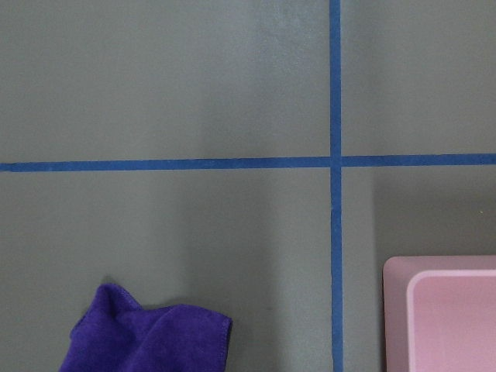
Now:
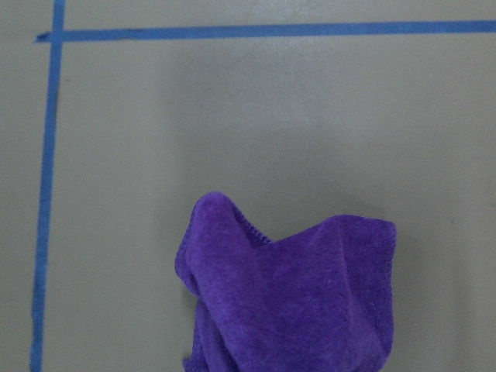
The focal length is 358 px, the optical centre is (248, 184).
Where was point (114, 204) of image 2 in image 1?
out of view
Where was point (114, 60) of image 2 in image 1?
out of view
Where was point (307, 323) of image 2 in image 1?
out of view
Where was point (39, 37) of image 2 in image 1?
out of view
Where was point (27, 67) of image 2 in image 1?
out of view
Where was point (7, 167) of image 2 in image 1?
out of view
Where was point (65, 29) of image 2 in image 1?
out of view
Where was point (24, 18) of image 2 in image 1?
out of view
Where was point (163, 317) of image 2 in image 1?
out of view
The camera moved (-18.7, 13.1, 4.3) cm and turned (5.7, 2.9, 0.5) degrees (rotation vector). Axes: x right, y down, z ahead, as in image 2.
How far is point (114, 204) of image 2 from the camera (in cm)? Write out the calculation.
In image 1: out of view, so can't triangulate
Depth by eye ~ 30.5 cm
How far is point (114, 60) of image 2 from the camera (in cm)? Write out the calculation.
In image 1: out of view, so can't triangulate
Depth by eye ~ 31.9 cm
